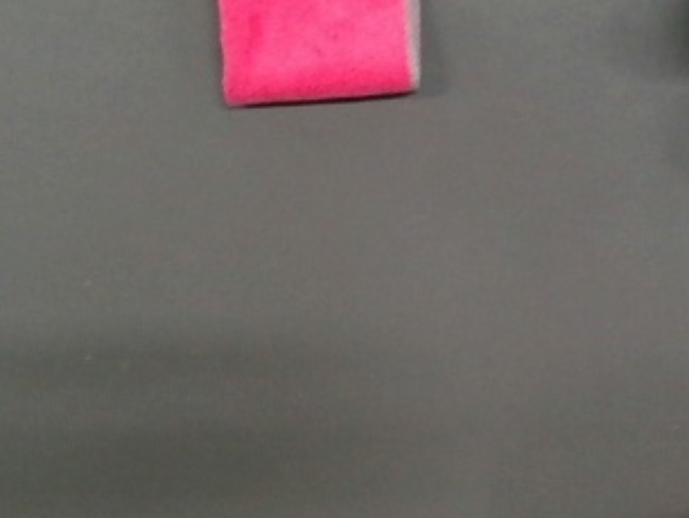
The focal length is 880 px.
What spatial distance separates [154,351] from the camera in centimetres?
61.0

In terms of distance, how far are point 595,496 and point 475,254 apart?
0.637ft

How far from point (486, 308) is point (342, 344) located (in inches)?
3.98

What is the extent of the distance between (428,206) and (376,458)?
180 mm

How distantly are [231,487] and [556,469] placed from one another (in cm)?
23.1

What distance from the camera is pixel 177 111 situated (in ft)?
1.889

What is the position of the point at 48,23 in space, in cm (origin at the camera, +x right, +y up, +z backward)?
(-18.6, 14.8, -57.3)

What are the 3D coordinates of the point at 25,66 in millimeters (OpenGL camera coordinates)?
(-203, 123, -580)

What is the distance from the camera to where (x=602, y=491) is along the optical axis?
599mm

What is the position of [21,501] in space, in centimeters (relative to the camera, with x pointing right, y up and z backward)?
(-23.2, -17.5, -64.2)

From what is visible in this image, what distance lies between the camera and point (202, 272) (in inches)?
23.46

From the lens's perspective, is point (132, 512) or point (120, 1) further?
point (132, 512)

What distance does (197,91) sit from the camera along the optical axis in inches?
22.53

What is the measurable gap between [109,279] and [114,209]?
4.8 centimetres

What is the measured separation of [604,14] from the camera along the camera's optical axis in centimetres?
53.9

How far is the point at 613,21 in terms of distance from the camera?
53.9 cm

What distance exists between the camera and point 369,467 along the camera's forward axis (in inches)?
24.09

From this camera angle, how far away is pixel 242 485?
0.624 m

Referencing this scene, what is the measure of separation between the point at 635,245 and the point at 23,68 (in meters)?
0.413

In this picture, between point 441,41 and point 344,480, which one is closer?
point 441,41

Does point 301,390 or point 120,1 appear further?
point 301,390
